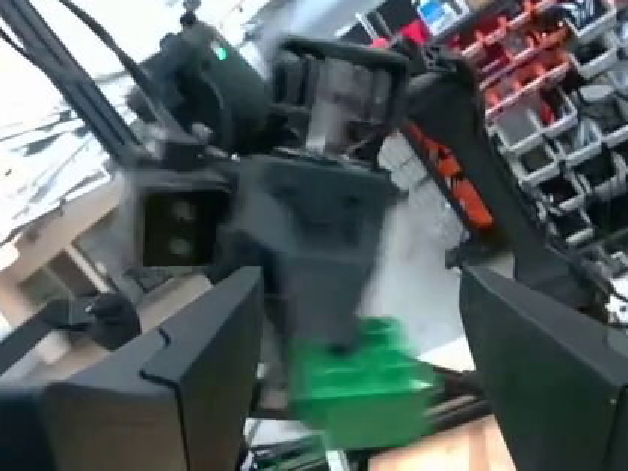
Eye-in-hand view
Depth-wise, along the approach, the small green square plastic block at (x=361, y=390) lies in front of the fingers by 2.0cm.
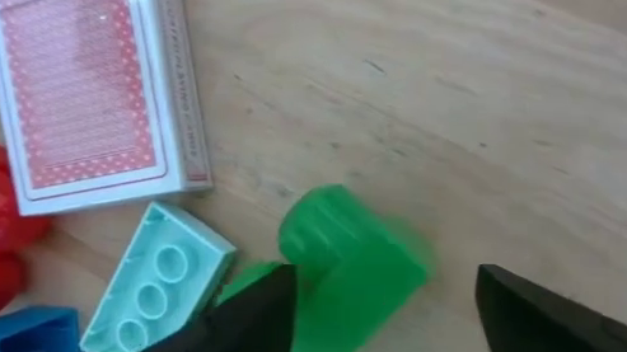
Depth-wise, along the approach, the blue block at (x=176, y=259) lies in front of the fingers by 2.8cm.
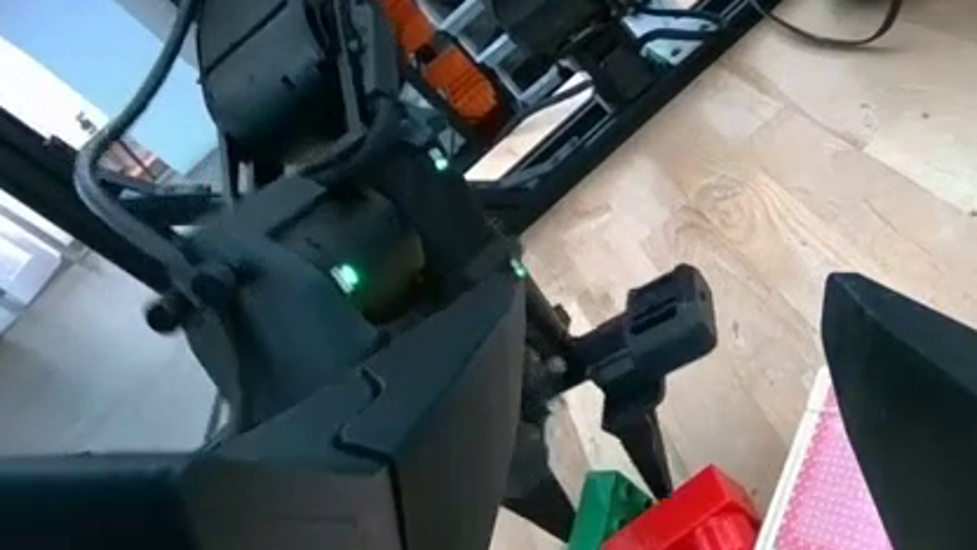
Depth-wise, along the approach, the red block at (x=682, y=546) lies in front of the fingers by 14.5cm.
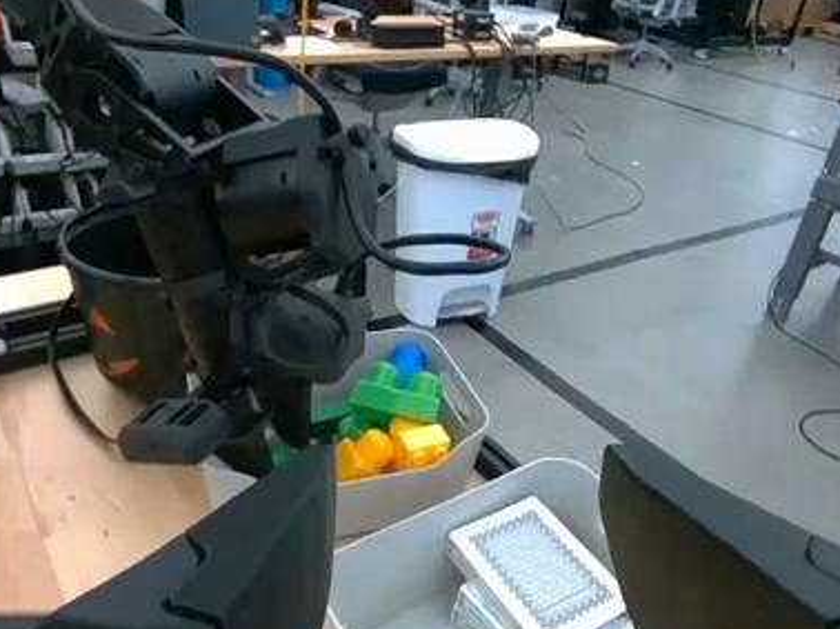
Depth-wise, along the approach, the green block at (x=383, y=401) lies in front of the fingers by 37.7cm.
